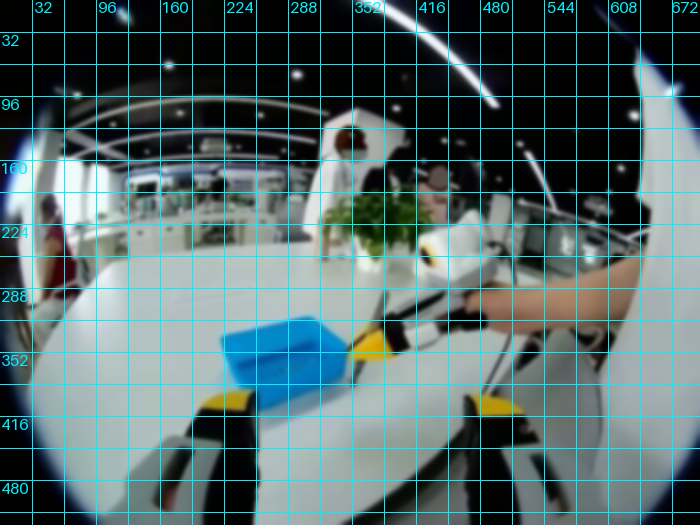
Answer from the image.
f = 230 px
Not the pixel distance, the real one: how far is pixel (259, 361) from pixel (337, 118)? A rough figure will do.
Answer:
13 ft
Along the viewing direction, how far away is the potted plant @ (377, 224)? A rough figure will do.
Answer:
2 ft
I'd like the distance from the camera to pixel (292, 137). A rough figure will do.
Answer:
13 ft
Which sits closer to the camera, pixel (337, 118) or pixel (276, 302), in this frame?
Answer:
pixel (276, 302)
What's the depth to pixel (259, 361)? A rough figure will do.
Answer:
1 ft
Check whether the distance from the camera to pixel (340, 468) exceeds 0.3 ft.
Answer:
yes
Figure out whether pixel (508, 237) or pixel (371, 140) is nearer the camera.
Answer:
pixel (371, 140)
